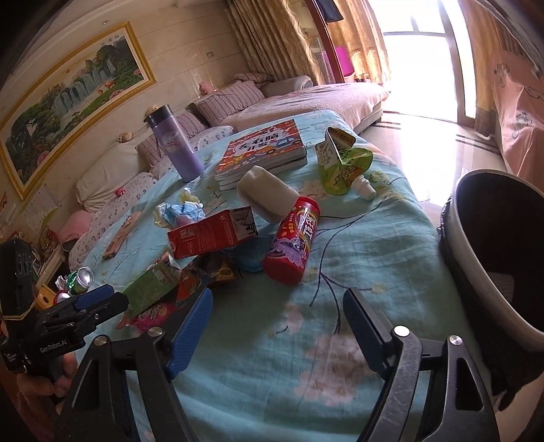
Q1. Hey, quick question: would the white translucent oblong block seen at (268,195) be too wide for the gripper if the fingers open to 4 in? (yes/no)
A1. no

Q2. On screen, must the squashed green spouted drink pouch move down or up to reach the purple label?
A2. down

Q3. What 3D move in camera directions (left/right, up/down, forward/back) takes the white translucent oblong block seen at (268,195) to the position of the purple label seen at (293,241)? [inches] Use signs: + is left and up and forward.
A3. [-0.8, -1.5, +0.1]

